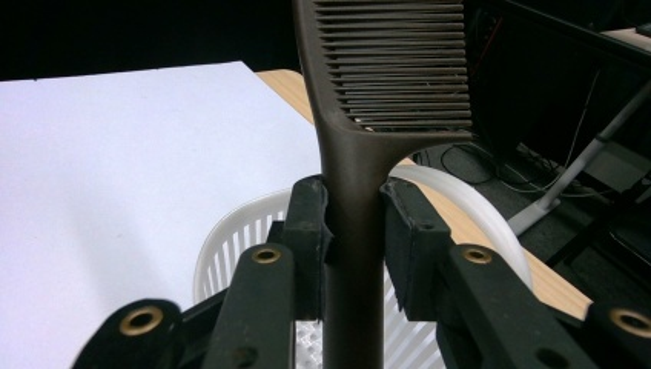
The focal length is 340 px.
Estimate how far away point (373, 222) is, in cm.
9.6
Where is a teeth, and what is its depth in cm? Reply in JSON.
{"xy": [393, 53], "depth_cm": 9.8}
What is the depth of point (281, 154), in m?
0.35
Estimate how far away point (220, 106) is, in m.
0.40
